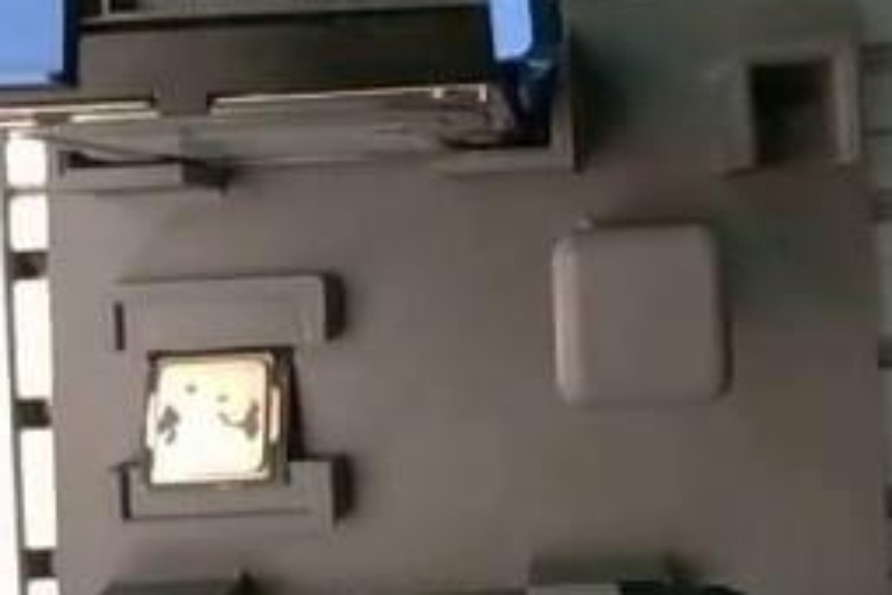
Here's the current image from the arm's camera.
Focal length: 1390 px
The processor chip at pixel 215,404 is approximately 3.4 cm in width.
